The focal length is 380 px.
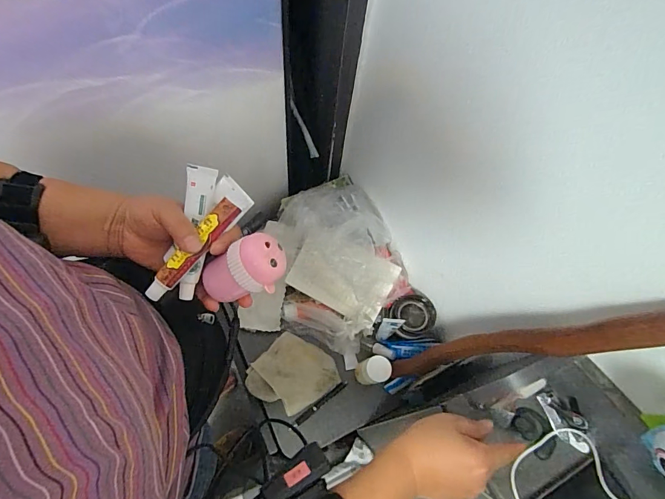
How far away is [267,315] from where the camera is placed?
77.5cm

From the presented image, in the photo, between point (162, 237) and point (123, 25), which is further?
point (123, 25)

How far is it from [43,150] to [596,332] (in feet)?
2.19

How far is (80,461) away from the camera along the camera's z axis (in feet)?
0.60

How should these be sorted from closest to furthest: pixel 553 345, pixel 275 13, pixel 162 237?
pixel 162 237 < pixel 553 345 < pixel 275 13

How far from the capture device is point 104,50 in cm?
43.8

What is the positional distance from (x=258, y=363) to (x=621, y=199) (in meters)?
0.69

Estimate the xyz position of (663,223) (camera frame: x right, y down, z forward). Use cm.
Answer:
(52.3, -4.1, 64.8)

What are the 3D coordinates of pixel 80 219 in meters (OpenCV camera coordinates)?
(-0.237, -0.028, 0.340)

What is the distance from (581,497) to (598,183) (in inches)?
18.37

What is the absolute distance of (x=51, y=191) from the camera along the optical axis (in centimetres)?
33.7

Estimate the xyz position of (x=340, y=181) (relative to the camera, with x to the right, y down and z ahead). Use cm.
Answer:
(1.5, -15.6, 87.8)

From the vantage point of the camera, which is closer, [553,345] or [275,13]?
[553,345]

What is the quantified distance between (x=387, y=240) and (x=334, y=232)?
0.12 m

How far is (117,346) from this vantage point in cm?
26.7

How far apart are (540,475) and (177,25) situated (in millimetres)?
689

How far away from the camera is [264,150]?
644mm

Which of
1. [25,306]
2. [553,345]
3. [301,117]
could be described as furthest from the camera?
[301,117]

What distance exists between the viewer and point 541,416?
19.23 inches

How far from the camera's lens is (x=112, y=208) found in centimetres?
35.2

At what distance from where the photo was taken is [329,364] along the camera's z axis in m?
0.75

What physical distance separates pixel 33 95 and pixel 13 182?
182 millimetres
